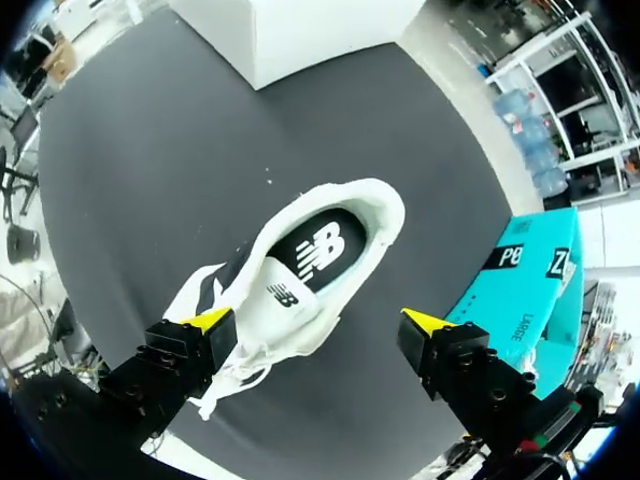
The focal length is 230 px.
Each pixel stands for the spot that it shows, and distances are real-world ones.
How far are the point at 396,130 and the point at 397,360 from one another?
314 millimetres

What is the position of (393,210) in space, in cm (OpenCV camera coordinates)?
(4.9, -1.9, 14.5)

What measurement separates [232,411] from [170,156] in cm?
32.3

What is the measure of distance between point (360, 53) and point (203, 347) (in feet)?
1.361

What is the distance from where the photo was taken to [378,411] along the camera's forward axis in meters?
0.257

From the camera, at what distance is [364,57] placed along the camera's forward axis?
0.904 ft

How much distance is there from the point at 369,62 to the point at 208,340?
15.71 inches

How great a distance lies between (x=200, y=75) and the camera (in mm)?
221

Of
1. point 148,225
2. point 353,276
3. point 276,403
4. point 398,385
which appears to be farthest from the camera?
point 398,385

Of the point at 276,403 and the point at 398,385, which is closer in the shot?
the point at 276,403

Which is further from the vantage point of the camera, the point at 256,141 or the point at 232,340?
the point at 256,141

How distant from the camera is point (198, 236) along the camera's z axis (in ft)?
0.719

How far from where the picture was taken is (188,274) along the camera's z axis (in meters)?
0.214

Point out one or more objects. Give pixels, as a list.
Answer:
- dark insole (314, 248)
- tongue (280, 296)

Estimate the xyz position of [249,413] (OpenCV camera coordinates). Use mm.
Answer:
(-89, 223, 218)

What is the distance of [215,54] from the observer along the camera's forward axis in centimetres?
22.5

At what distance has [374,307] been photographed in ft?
0.853

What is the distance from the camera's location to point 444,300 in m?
0.286
